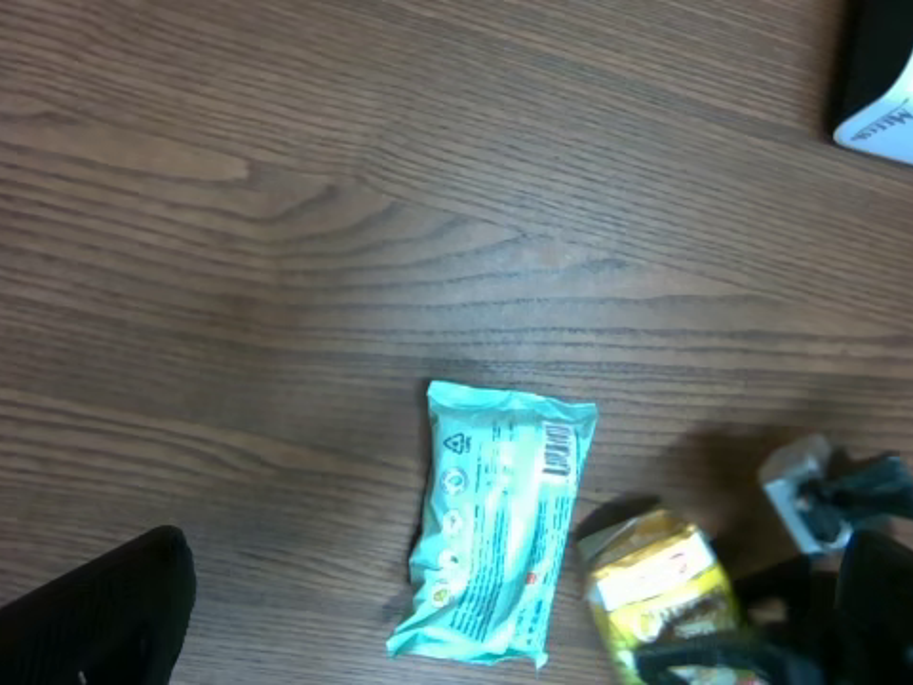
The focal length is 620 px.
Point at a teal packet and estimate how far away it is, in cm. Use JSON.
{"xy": [510, 436], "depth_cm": 28.7}
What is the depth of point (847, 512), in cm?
24.0
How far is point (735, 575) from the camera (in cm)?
33.6
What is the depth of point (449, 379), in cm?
30.3
